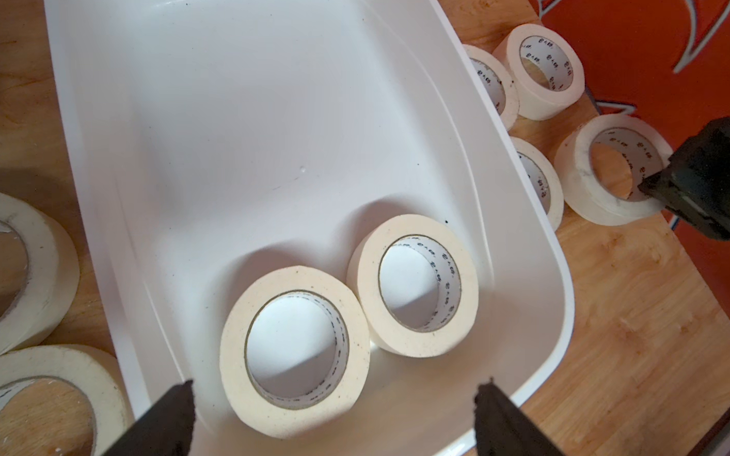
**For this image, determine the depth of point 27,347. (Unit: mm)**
approx. 211 mm

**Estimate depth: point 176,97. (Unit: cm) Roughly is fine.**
approx. 32 cm

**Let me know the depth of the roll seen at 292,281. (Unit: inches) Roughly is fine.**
approx. 11 in

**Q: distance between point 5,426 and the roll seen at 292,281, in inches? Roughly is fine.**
approx. 9 in

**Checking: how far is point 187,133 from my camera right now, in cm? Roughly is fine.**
approx. 31 cm

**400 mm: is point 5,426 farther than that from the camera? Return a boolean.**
false

